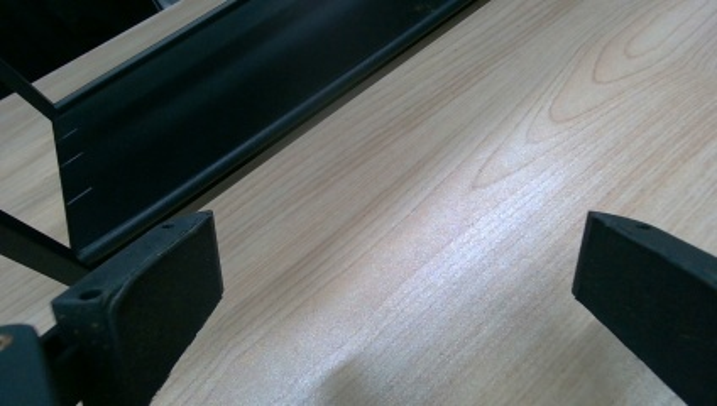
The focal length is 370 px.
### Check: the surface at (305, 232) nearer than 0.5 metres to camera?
Yes.

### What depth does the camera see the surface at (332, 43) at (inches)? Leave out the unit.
12.1

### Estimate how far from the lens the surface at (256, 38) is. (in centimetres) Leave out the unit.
35.4

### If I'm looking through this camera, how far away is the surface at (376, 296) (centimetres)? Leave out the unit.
17.3

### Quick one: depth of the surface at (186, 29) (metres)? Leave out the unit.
0.410

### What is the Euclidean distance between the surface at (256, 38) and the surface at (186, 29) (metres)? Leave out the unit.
0.115

